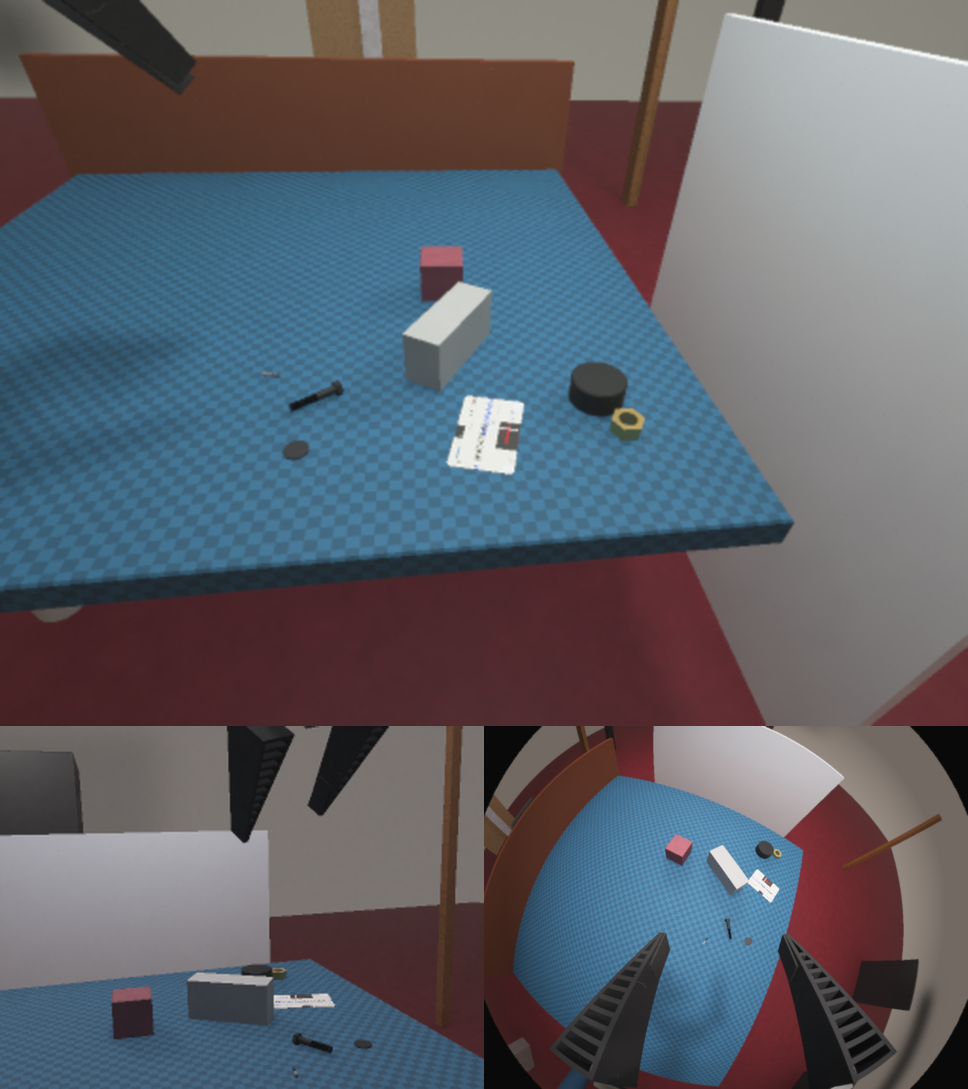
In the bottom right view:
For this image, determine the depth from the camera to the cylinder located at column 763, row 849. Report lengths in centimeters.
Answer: Approximately 43.0 cm
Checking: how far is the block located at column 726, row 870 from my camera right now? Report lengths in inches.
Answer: Approximately 14.0 in
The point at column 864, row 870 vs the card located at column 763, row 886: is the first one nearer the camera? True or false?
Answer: False
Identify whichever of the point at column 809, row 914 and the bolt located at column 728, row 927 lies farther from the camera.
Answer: The point at column 809, row 914
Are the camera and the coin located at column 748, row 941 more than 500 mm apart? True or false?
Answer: False
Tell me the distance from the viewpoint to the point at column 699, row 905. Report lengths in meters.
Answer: Approximately 0.378 m
